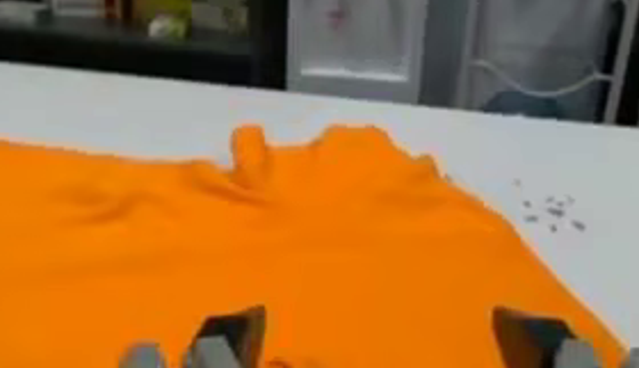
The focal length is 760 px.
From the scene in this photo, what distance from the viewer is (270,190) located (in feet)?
1.57

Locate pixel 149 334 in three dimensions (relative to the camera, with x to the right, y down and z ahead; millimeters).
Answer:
(-79, 70, 357)

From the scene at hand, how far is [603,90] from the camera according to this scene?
168.0cm

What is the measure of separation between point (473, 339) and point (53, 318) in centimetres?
20.0

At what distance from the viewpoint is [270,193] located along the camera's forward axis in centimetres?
47.4

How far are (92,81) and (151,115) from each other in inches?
3.60

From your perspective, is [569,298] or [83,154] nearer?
[569,298]

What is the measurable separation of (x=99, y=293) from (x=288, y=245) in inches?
4.10

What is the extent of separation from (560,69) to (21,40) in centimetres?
133.2

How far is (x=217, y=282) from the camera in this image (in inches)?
15.58

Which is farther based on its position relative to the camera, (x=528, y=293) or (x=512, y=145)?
(x=512, y=145)

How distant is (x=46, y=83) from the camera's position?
0.63 metres

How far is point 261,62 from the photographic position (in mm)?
1767

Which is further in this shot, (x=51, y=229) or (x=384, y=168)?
(x=384, y=168)

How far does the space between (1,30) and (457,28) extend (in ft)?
3.65

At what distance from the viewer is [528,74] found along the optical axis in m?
1.91

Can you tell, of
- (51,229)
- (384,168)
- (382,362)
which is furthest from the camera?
(384,168)

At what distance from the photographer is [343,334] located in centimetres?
36.2

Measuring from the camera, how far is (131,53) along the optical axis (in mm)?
1778

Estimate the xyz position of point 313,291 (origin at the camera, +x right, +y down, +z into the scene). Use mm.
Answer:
(-3, 55, 390)

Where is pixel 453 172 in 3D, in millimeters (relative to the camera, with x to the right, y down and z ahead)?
(92, -8, 518)

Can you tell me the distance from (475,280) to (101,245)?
8.03 inches

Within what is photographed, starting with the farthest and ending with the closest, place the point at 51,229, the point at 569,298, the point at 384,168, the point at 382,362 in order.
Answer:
the point at 384,168
the point at 51,229
the point at 569,298
the point at 382,362
